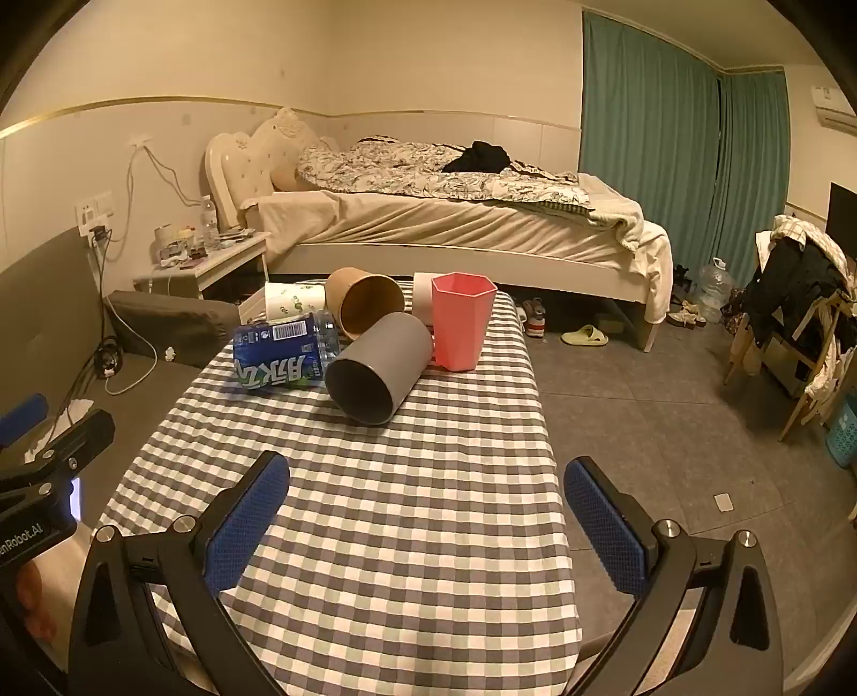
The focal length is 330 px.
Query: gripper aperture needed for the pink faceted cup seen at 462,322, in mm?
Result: ~58 millimeters.
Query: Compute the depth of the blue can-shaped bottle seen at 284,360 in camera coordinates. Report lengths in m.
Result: ~0.300 meters.
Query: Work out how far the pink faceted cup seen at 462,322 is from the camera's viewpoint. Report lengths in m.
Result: ~0.326 meters.
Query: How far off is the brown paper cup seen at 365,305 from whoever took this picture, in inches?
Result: ~17.6 inches.
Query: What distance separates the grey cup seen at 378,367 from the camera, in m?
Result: ~0.260 meters.
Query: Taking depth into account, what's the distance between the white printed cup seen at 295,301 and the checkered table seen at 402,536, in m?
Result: ~0.311 meters.
